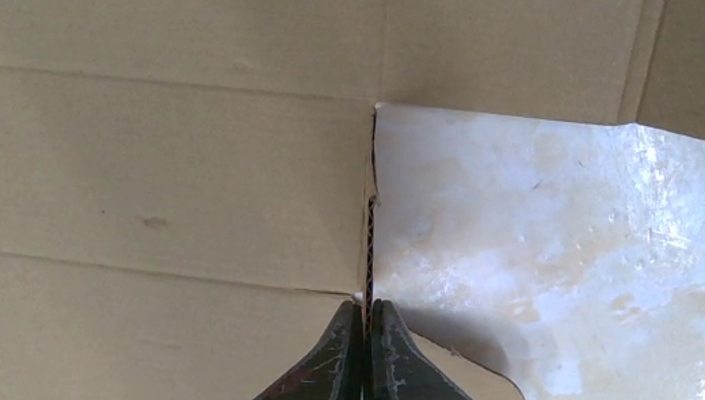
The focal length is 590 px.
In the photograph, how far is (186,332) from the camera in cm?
19.7

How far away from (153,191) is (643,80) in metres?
0.14

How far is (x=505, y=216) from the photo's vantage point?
0.16 meters

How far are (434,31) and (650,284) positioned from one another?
93 millimetres

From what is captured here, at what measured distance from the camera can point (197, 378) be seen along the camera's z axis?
0.667ft

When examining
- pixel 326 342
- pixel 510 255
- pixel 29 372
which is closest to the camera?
pixel 326 342

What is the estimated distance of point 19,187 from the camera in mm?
189

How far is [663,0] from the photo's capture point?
0.448 feet

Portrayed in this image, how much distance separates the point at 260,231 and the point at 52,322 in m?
0.09

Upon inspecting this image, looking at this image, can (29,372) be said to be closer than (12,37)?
No

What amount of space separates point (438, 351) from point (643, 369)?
0.204 feet

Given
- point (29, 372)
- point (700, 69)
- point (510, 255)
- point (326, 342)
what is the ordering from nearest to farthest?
point (326, 342)
point (700, 69)
point (510, 255)
point (29, 372)

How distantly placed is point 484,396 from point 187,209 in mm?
109

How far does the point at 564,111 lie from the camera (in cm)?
15.0

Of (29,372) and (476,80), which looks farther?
(29,372)

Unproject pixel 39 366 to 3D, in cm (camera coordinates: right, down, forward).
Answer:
(-11.3, 6.1, 21.5)

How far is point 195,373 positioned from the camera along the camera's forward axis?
0.20 m

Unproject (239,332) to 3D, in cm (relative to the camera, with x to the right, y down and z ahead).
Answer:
(-3.7, 4.4, 19.3)

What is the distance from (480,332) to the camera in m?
0.18

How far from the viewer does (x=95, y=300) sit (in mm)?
199

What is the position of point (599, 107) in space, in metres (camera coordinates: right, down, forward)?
(0.063, -0.024, 0.148)

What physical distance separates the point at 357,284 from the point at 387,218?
24 mm
